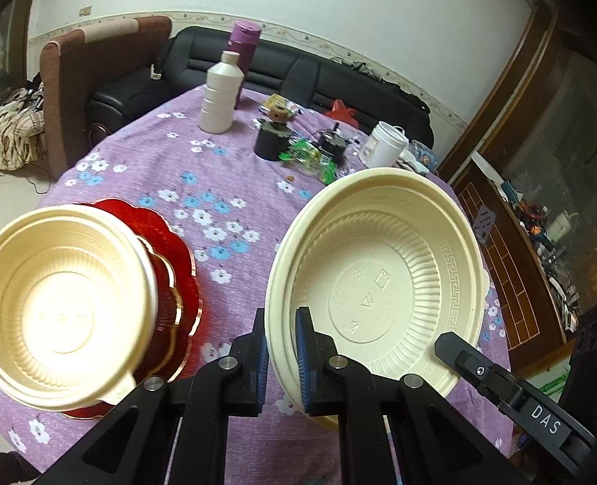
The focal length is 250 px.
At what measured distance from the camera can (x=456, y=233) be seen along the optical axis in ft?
0.448

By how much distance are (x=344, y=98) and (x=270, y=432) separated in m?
1.563

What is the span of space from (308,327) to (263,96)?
0.700 metres

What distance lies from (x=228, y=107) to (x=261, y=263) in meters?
0.310

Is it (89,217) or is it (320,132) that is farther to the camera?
(320,132)

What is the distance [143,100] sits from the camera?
0.944 meters

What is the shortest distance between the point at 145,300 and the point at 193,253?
13.2 centimetres

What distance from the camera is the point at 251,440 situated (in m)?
0.159

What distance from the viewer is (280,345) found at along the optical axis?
0.302 feet

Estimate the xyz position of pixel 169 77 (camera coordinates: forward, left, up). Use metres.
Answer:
(1.107, 0.767, 1.033)

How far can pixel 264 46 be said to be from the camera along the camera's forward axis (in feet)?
3.738

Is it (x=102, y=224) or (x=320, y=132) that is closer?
(x=102, y=224)

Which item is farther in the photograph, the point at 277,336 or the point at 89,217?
the point at 89,217

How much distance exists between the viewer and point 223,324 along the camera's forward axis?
0.215 m

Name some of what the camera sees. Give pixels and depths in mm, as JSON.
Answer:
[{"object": "held bowl", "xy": [374, 269], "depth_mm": 158}, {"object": "red plates", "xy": [174, 261], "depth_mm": 200}, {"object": "purple tablecloth", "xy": [234, 169], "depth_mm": 362}]

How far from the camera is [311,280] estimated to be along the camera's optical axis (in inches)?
5.56

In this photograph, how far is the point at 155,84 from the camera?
1.028 meters

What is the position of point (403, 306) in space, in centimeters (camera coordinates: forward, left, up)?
(15.9, -7.5, -4.4)
